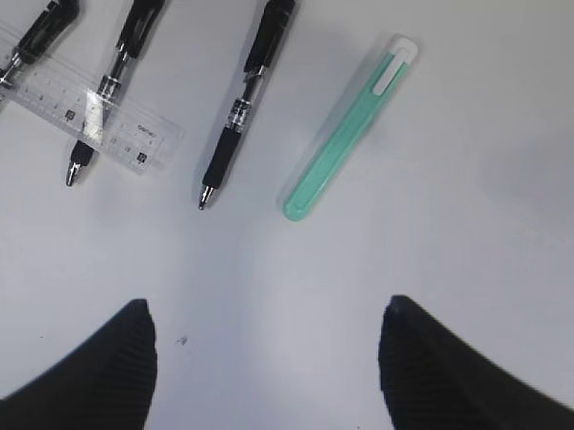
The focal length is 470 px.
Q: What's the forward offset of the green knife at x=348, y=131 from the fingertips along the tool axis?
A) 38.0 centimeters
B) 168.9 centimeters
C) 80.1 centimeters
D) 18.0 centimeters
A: D)
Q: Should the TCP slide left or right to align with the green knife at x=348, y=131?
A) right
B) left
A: A)
